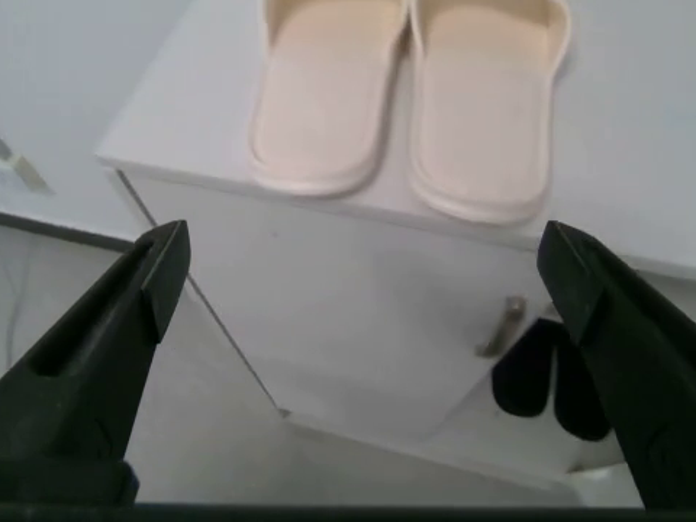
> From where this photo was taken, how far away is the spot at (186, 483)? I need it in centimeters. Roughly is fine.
83 centimeters.
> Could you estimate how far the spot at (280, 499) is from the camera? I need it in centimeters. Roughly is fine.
80 centimeters.
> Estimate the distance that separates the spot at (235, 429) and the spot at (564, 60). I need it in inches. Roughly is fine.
31 inches.
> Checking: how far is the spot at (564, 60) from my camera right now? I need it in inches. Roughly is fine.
12 inches.
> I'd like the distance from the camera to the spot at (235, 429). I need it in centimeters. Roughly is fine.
86 centimeters.
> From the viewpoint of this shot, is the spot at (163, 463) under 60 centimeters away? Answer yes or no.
No.
